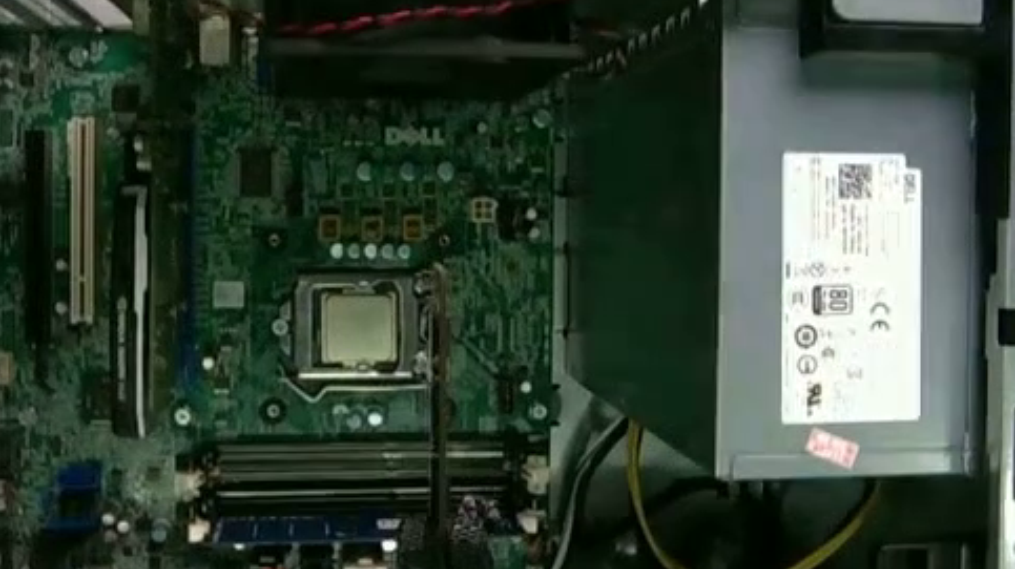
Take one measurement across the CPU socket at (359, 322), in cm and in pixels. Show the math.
Physical size ~ 5.2 cm
Edge pixels: (359, 271), (359, 389)
Size in pixels = 389 - 271 = 118 px
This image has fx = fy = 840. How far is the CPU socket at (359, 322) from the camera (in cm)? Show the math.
Depth = focal length * physical size / size in pixels = 840 * 5.2 / 118 = 37.0 cm
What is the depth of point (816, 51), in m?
0.230
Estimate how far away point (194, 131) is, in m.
0.360
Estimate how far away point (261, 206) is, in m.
0.366
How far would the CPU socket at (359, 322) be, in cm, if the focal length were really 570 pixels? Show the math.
Depth = focal length * physical size / size in pixels = 570 * 5.2 / 118 = 25.1 cm
